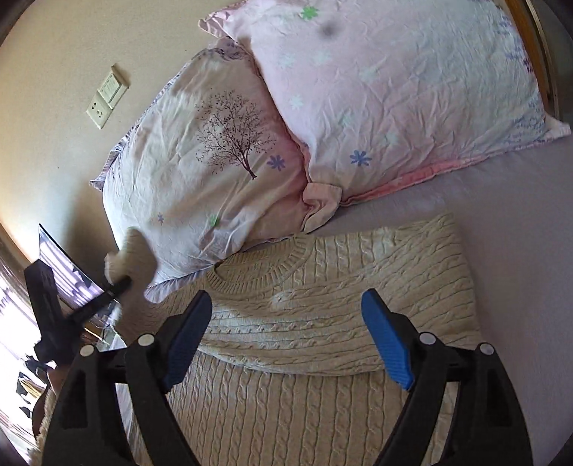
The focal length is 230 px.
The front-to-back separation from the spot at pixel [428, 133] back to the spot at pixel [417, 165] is 4.0 cm.
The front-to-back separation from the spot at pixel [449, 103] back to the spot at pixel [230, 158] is 13.7 cm.
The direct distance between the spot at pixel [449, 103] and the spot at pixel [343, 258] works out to 21.8 cm.
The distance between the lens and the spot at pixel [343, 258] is 24.9 cm.
